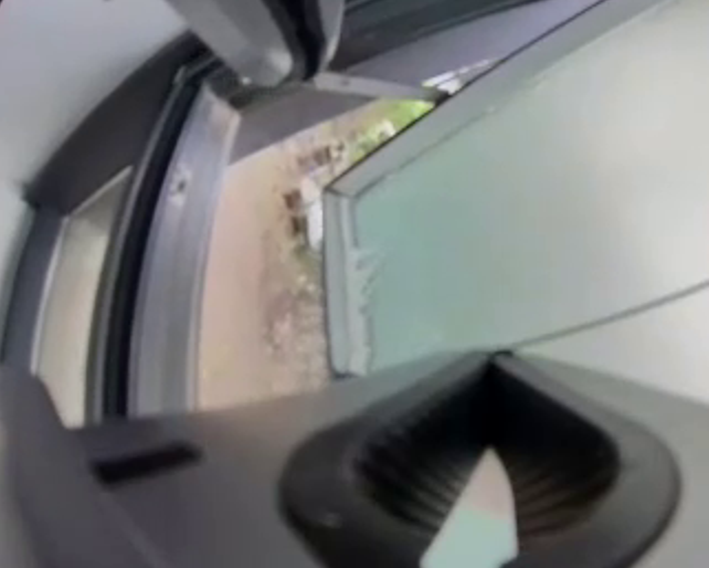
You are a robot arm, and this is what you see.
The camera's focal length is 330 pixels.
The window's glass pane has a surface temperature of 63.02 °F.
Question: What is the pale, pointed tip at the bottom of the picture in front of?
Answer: The pale, pointed tip is in front of a dark, ridged hollow in the black part.

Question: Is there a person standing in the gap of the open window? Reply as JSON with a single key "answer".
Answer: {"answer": "no"}

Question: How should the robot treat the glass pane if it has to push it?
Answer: Push gently on the frame

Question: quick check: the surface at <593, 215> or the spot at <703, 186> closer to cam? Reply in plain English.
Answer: The spot at <703, 186> is the nearer one.

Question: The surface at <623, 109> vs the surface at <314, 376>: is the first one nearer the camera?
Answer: yes

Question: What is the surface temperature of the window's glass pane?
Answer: 63.02 °F

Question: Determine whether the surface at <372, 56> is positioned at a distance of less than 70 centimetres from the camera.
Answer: yes

